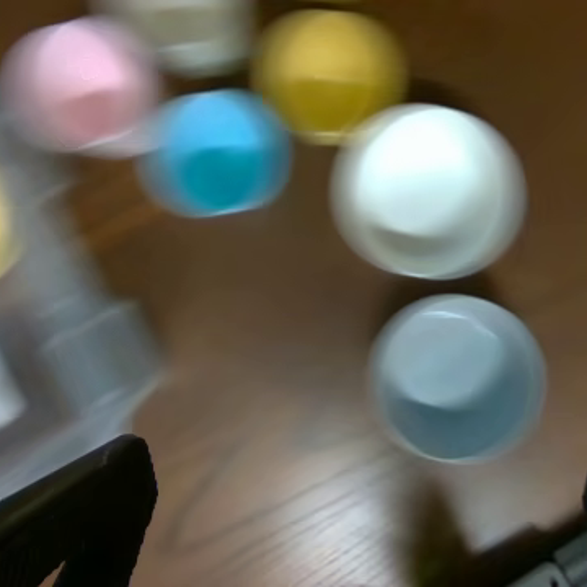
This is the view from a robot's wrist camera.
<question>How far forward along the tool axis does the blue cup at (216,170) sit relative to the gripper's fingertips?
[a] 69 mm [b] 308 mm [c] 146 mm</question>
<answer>[b] 308 mm</answer>
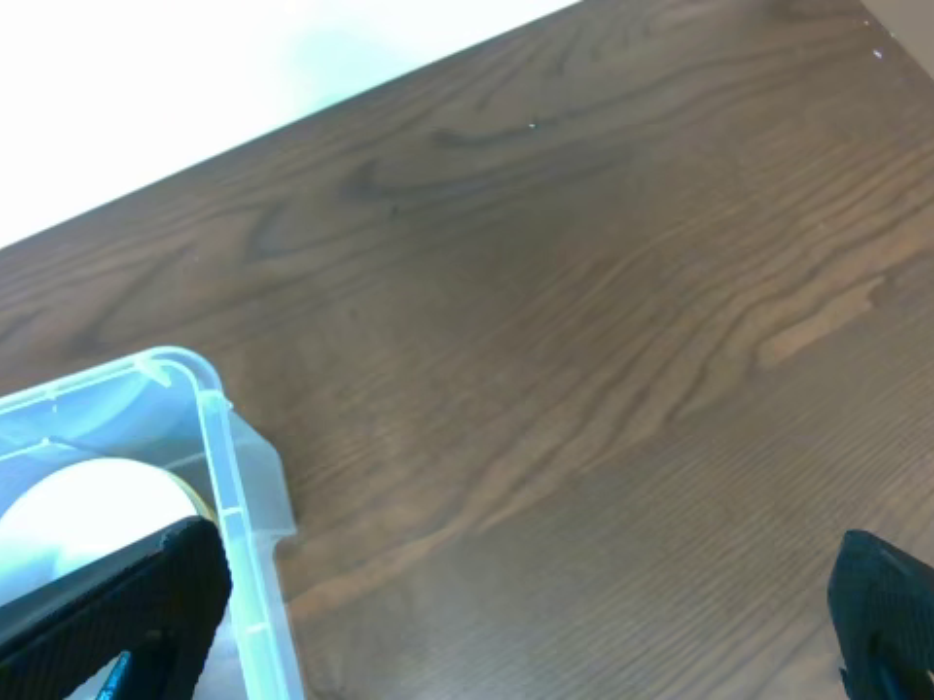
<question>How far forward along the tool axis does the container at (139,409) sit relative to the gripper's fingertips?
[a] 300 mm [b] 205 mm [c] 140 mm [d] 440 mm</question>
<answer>[b] 205 mm</answer>
